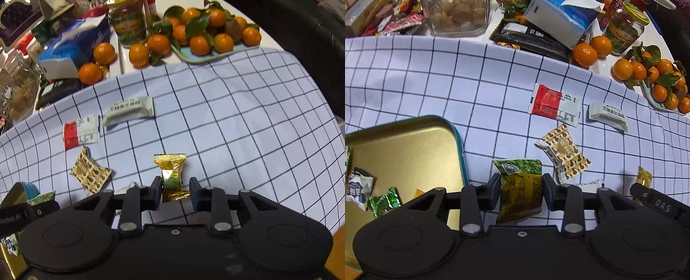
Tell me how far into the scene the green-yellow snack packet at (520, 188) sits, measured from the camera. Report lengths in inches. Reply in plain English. In this image, the depth of the green-yellow snack packet at (520, 188) is roughly 5.4in.
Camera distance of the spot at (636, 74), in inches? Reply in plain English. Relative to the camera, the spot at (636, 74) sits at a depth of 10.4in.
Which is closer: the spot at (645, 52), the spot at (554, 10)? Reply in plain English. From the camera's viewpoint, the closer of the spot at (645, 52) and the spot at (554, 10) is the spot at (554, 10).
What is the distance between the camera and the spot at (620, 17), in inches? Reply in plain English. From the lens, the spot at (620, 17) is about 8.9in away.
